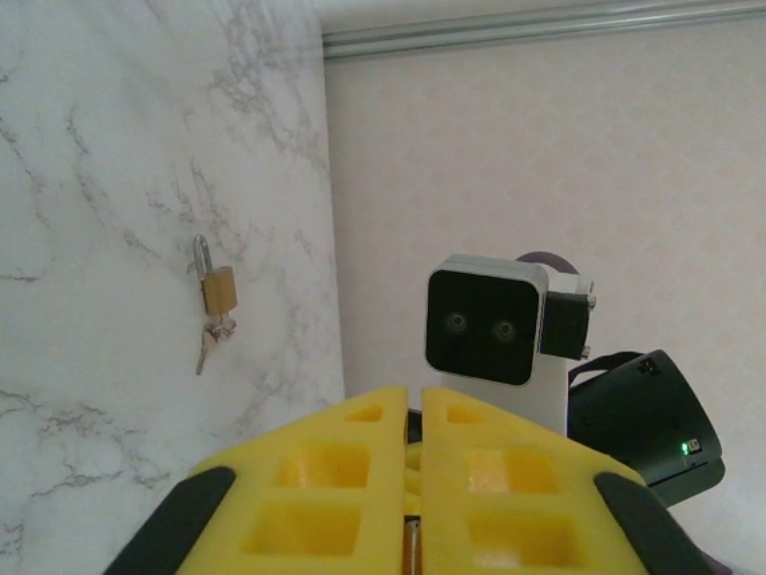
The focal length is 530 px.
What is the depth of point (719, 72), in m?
0.762
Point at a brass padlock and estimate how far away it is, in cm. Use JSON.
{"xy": [218, 281], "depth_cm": 30.4}
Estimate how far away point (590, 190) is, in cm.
75.5
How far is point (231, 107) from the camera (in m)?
0.372
